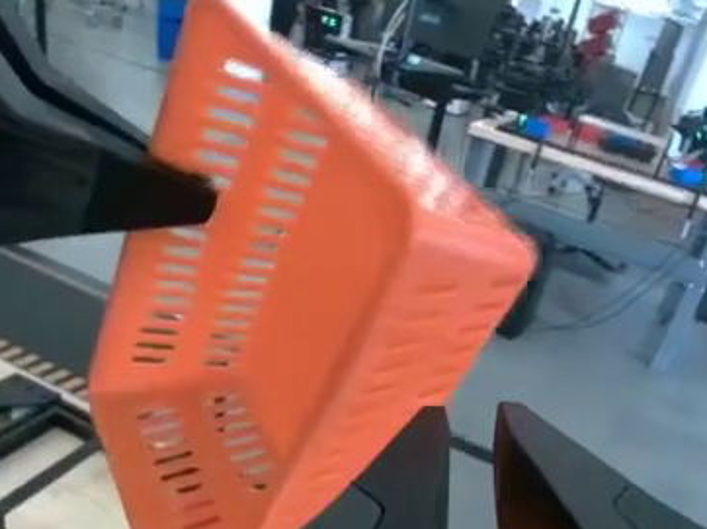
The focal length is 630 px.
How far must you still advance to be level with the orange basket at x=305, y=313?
about 11.9 centimeters

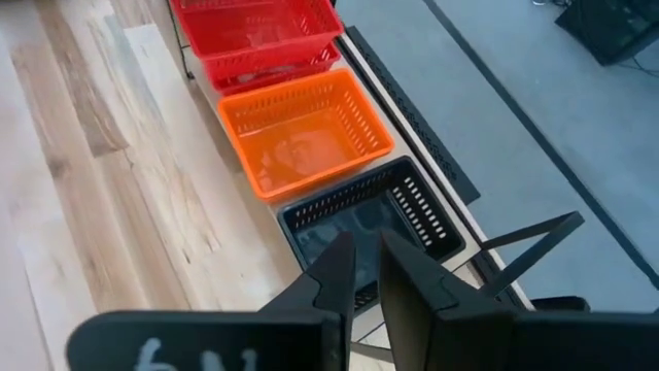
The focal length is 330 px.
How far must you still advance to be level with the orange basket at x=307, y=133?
about 30.0 centimeters

